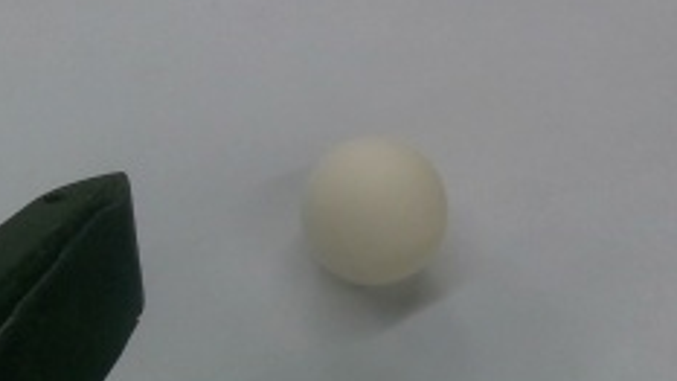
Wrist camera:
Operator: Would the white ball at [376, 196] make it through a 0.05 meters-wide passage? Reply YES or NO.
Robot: YES
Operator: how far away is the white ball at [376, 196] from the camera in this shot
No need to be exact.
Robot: 0.16 meters
